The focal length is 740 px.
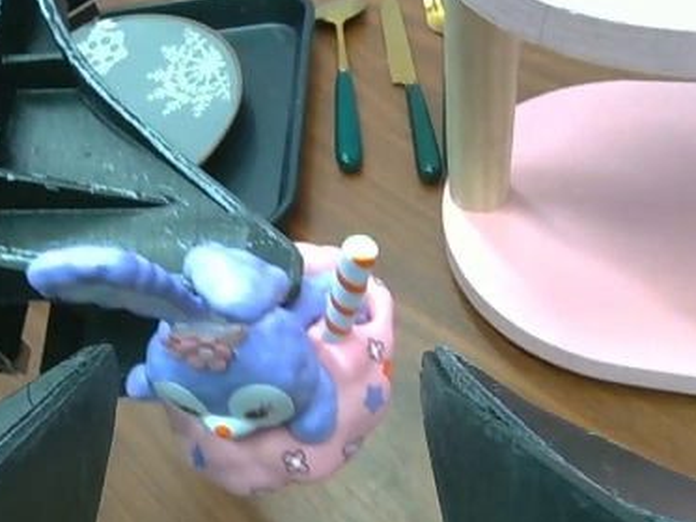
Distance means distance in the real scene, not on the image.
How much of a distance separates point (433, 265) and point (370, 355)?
23.7 cm

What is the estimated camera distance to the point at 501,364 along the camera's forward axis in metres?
0.351

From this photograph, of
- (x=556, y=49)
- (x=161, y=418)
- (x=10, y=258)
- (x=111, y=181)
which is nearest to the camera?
(x=10, y=258)

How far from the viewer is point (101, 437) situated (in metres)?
0.134

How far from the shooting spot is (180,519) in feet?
1.059

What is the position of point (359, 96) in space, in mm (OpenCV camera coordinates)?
(6, -106, 478)

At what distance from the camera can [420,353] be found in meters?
0.360

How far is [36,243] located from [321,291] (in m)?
0.065

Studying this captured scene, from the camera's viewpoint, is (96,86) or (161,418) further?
(161,418)

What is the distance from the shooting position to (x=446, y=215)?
0.372 meters

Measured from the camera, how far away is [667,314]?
32.5 centimetres

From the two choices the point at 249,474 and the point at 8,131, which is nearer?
the point at 249,474

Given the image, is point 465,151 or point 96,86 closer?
point 96,86

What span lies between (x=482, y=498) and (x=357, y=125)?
36.3cm

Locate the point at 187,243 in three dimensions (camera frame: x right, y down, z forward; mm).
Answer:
(-35, -4, 159)

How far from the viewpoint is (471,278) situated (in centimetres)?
34.8

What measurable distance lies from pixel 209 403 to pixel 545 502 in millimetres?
72

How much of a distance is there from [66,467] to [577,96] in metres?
0.364

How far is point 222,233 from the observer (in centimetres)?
16.0

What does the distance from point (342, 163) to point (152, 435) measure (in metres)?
0.189

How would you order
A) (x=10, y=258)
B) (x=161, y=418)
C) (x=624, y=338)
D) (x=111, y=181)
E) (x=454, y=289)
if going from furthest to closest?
(x=454, y=289) → (x=161, y=418) → (x=624, y=338) → (x=111, y=181) → (x=10, y=258)

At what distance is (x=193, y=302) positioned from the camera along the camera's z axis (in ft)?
0.404

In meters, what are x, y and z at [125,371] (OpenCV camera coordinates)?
(-0.059, 0.030, 0.191)
